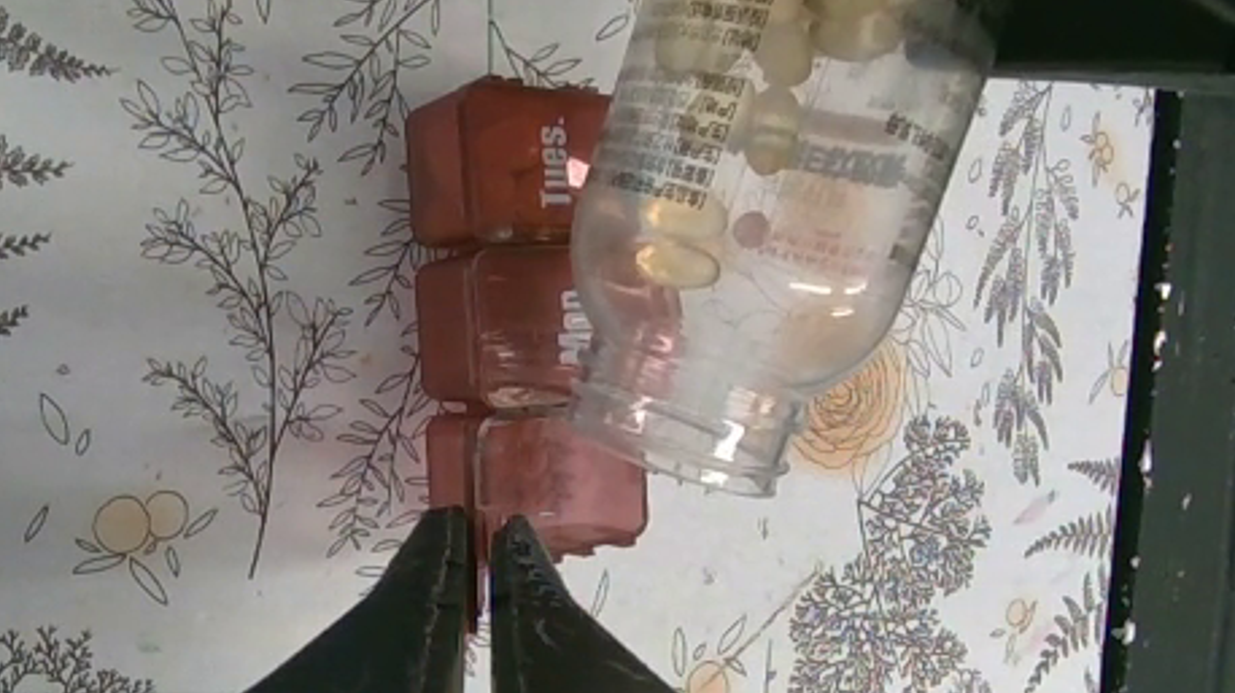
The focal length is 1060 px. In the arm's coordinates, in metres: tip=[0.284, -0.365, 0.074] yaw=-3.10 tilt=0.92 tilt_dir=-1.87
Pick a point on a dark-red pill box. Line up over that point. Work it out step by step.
Dark-red pill box: pixel (492, 300)
Going straight down, the gripper lands at: (353, 497)
Error right in the image: about 0.014 m
Error up in the image: about 0.036 m
Image right, in the arm's axes = (cos(yaw), sin(yaw)) = (cos(-3.10), sin(-3.10)) = (-0.999, -0.042)
Image up, in the arm's axes = (-sin(yaw), cos(yaw)) = (0.042, -0.999)
Move = error right * image right + error up * image up = 0.014 * (-0.999, -0.042) + 0.036 * (0.042, -0.999) = (-0.012, -0.037) m
New position = tip + move = (0.284, -0.365) + (-0.012, -0.037) = (0.272, -0.402) m
Length of the move = sqrt((-0.012)^2 + (-0.037)^2) = 0.039 m
Lined up to begin with (within 0.02 m)? 0.039 >= 0.02, so no
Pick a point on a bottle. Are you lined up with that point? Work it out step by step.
Bottle: pixel (796, 152)
Going straight down, the gripper lands at: (353, 497)
Error right in the image: about 0.031 m
Error up in the image: about 0.053 m
Image right, in the arm's axes = (cos(yaw), sin(yaw)) = (cos(-3.10), sin(-3.10)) = (-0.999, -0.042)
Image up, in the arm's axes = (-sin(yaw), cos(yaw)) = (0.042, -0.999)
Move = error right * image right + error up * image up = 0.031 * (-0.999, -0.042) + 0.053 * (0.042, -0.999) = (-0.029, -0.054) m
New position = tip + move = (0.284, -0.365) + (-0.029, -0.054) = (0.255, -0.419) m
Length of the move = sqrt((-0.029)^2 + (-0.054)^2) = 0.061 m
Lined up (within 0.02 m)? 0.061 >= 0.02, so no
